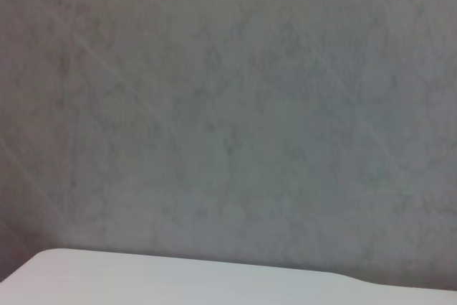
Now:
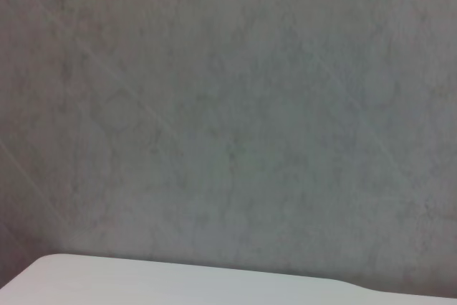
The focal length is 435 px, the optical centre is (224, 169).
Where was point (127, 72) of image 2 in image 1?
[124, 67]
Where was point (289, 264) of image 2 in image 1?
[286, 258]
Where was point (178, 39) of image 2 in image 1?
[175, 34]
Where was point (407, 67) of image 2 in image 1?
[405, 62]
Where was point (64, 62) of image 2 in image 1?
[62, 57]
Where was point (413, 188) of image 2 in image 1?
[410, 182]
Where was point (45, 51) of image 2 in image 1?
[42, 46]
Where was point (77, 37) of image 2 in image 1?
[75, 32]
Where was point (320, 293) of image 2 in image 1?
[317, 287]
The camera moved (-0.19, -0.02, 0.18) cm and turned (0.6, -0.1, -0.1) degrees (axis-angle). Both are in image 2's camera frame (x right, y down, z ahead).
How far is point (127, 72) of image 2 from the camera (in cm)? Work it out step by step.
In image 1: (124, 67)
Lens distortion: small
With the camera's turn undone = (124, 67) rotated by (-0.6, 0.1, 0.1) degrees = (125, 72)
Disparity in x = 125 - 127 = -2 px, too small to triangulate
Estimated depth ≈ 53.3 cm
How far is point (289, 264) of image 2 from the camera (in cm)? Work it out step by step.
In image 1: (286, 258)
Lens distortion: small
With the camera's turn undone = (286, 258) rotated by (-0.6, 0.1, 0.1) degrees = (287, 263)
Disparity in x = 287 - 289 = -2 px, too small to triangulate
Estimated depth ≈ 54.7 cm
